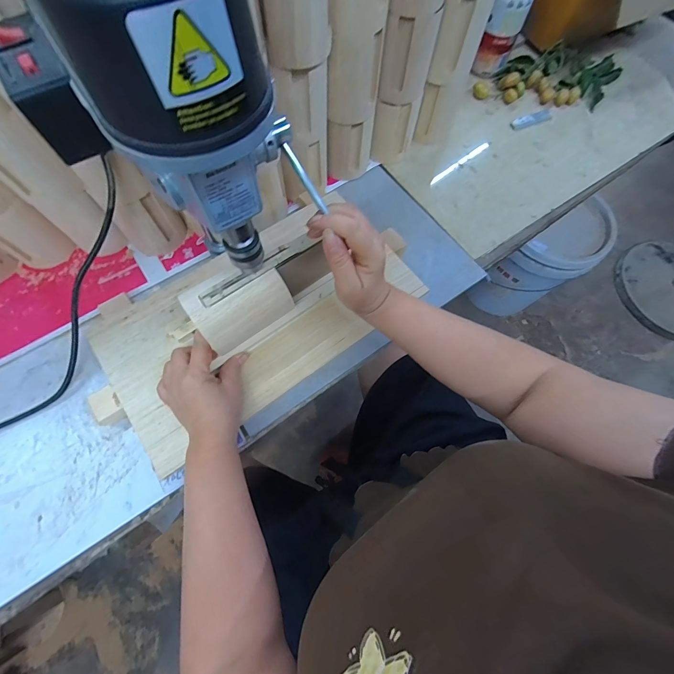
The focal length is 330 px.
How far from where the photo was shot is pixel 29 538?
1.167 feet

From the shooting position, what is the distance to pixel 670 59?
2.177 ft

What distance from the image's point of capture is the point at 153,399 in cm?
38.5

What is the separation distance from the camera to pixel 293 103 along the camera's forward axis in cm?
38.4

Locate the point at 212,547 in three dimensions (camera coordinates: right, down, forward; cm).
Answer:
(-10.2, 17.3, 27.2)

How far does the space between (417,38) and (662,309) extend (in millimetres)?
1412

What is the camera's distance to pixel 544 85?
59.0 centimetres

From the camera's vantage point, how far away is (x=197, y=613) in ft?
0.816

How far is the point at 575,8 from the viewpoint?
56.3cm

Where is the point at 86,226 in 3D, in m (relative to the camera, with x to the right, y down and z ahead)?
(-0.333, -0.147, 0.441)

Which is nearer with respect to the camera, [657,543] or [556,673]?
[556,673]

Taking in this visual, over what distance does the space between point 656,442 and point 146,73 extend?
32.3 cm

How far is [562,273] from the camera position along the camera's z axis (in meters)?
0.897

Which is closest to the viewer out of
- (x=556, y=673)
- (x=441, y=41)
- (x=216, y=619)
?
(x=556, y=673)

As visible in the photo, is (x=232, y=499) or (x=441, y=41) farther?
(x=441, y=41)

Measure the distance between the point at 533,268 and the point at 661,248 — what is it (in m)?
0.821

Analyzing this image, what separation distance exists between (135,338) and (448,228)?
0.468 meters

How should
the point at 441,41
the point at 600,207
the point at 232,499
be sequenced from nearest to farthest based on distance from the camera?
the point at 232,499 < the point at 441,41 < the point at 600,207

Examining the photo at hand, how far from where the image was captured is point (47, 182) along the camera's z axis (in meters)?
0.383

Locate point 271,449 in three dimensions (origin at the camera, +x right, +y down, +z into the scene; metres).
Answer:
(-0.204, 0.349, 1.028)

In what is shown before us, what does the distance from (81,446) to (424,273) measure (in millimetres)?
494

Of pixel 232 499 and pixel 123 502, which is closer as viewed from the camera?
pixel 232 499

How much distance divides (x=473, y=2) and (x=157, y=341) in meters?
0.561
